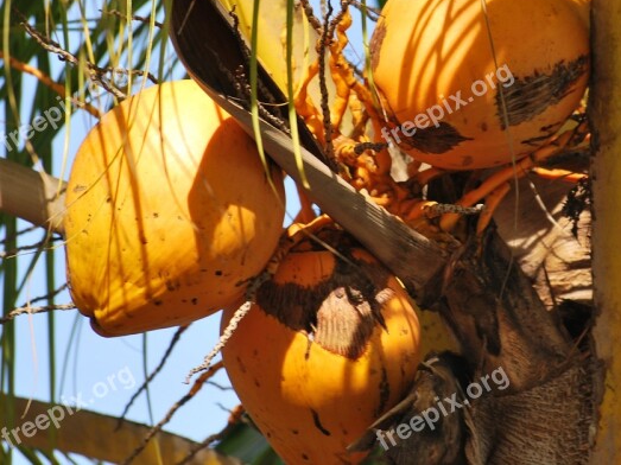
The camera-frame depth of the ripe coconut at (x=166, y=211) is 1.53 m.
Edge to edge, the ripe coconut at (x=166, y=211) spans 0.18 m.
